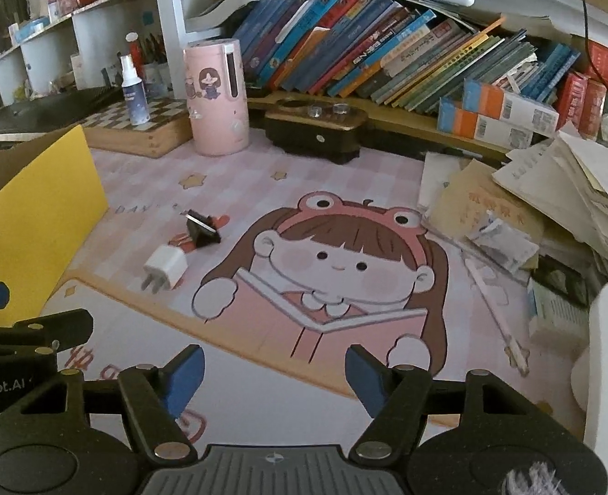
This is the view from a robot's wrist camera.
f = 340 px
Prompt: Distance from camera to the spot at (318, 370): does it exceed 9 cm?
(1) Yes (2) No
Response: 1

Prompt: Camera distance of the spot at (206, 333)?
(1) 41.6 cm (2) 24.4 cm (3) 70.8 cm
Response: 2

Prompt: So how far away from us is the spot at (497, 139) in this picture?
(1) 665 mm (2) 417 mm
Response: 2

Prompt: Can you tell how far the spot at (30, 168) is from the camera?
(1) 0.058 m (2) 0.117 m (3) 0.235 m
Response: 3

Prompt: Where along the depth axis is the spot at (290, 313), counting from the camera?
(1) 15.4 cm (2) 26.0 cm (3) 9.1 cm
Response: 2

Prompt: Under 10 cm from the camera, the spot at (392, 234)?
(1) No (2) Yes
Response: 1

